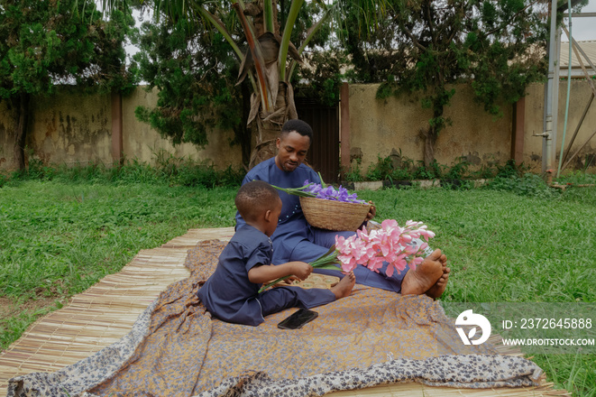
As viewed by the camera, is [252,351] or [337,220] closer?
[252,351]

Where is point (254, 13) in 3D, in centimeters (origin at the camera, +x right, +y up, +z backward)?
(-55, 234, -542)

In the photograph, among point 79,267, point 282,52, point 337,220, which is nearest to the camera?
point 337,220

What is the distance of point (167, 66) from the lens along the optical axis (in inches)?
297

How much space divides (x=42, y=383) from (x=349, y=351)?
127 cm

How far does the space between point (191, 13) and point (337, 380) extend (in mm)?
5501

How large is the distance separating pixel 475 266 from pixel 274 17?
417cm

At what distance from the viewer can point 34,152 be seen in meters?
8.99

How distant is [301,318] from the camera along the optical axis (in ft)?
7.79

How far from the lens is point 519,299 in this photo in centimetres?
276

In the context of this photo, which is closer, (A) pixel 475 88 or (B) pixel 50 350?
(B) pixel 50 350

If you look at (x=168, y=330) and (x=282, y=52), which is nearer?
(x=168, y=330)

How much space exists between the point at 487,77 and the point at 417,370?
24.7 feet

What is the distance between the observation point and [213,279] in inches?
97.0

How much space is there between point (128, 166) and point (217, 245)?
568 centimetres

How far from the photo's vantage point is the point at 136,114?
26.2 feet

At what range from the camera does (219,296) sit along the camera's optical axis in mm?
2412

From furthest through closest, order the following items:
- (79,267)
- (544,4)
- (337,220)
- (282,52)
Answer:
(544,4), (282,52), (79,267), (337,220)

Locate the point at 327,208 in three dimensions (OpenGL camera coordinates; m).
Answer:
(0.20, -0.07, -2.93)

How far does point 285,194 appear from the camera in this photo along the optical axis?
3.27 metres

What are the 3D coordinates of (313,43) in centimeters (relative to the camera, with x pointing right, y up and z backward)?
(29, 293, -814)

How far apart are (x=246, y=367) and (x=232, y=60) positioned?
21.4 feet

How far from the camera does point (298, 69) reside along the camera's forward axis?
8.23 meters
